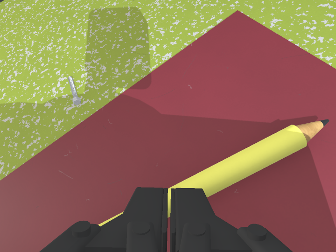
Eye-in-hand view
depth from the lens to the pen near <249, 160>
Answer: About 10.5 cm
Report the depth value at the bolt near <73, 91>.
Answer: About 16.4 cm
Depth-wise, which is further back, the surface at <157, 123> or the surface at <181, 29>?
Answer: The surface at <181, 29>
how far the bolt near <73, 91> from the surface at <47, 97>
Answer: About 2.3 cm
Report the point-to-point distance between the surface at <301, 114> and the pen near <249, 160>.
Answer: About 3.8 cm
